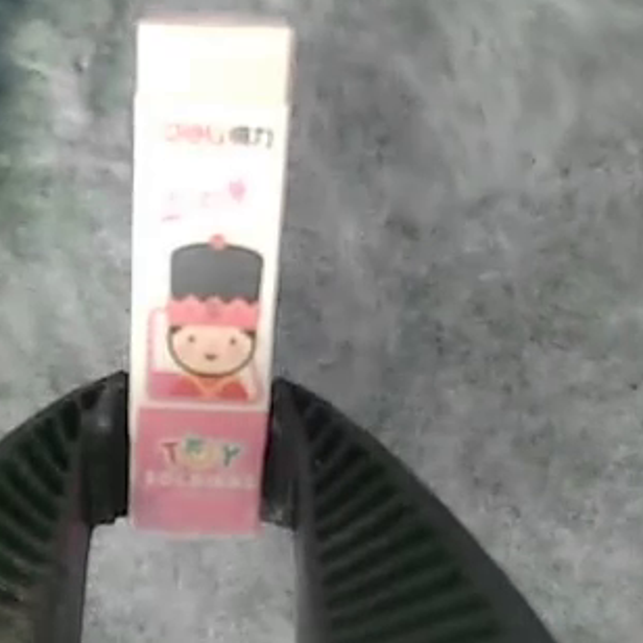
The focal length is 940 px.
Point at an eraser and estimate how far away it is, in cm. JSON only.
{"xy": [216, 76], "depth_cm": 10.5}
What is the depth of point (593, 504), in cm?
15.7
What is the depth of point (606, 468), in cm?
15.6
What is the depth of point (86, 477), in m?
0.114
